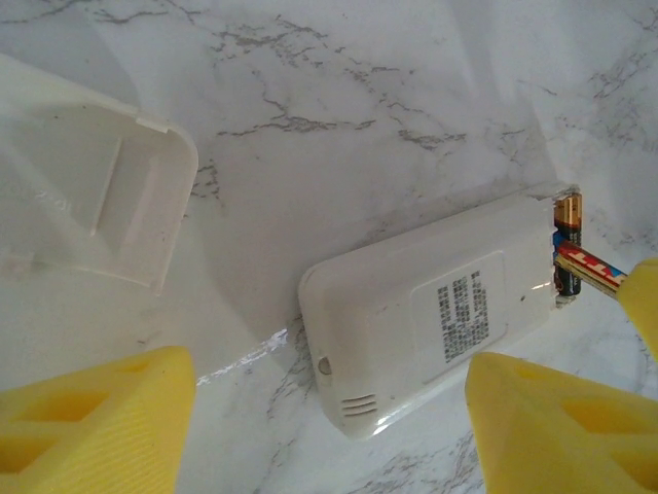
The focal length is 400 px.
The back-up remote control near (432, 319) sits 120 mm from the camera.
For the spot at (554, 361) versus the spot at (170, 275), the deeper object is the spot at (554, 361).
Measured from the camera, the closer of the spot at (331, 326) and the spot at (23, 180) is the spot at (23, 180).
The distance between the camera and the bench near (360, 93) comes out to 118 mm.
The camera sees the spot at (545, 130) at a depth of 162 mm.
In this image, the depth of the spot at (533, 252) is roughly 141 mm.
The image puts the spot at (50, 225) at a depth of 86 mm.
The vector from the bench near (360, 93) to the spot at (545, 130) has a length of 90 mm.
